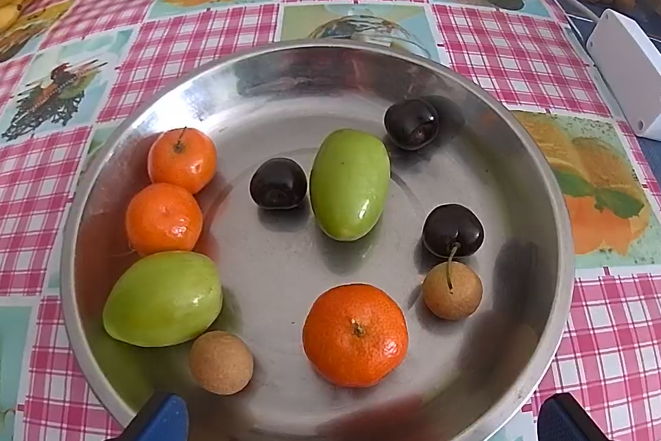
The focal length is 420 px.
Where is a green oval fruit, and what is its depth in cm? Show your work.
Position in the image: (349, 177)
Edges: (310, 177), (386, 192)
Apparent size = √((386 - 310)² + (192 - 177)²) = 77 px
True size ≈ 3.4 cm
Distance from the camera = focal length × true size / apparent size = 420 × 3.4 / 77 = 18.5 cm
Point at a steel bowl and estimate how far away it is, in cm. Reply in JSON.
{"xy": [291, 438], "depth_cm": 15.8}
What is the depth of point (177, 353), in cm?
17.0
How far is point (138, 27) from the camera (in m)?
0.282
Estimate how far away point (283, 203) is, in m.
0.198
